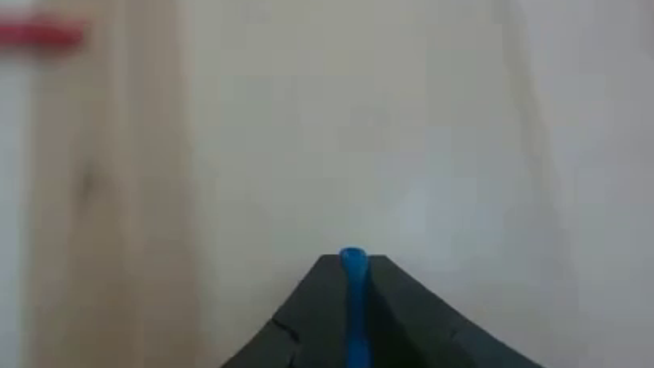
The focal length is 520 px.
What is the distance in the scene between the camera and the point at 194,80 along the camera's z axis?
133 mm

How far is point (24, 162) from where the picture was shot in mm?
122

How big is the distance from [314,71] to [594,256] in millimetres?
88

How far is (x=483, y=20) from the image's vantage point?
15.1 cm

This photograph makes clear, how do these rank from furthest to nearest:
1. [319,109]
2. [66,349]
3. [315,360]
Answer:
[319,109], [66,349], [315,360]

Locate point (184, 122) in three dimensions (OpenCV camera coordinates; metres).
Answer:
(-0.036, -0.016, 0.130)

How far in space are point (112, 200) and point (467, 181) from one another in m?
0.09

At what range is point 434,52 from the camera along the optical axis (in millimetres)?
146

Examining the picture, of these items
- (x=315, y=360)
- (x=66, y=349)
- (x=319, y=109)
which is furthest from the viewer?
(x=319, y=109)

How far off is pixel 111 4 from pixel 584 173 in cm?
13.5

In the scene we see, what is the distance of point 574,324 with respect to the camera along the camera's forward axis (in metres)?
0.13

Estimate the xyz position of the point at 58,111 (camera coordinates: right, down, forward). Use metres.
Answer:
(-0.067, -0.018, 0.126)

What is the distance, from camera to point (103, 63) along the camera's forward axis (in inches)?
5.15

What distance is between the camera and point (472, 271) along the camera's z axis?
0.13 meters

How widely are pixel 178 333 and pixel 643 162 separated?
13.1 centimetres

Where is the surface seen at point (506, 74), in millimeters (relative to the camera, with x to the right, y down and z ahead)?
(50, -31, 148)

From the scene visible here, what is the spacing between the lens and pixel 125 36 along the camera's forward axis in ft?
0.44

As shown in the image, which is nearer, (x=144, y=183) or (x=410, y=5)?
(x=144, y=183)

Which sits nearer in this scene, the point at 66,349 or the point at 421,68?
the point at 66,349

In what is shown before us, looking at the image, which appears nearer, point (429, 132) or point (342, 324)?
point (342, 324)

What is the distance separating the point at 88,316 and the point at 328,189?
6.4 cm

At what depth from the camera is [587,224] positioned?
140 mm

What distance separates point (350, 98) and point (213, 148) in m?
0.04
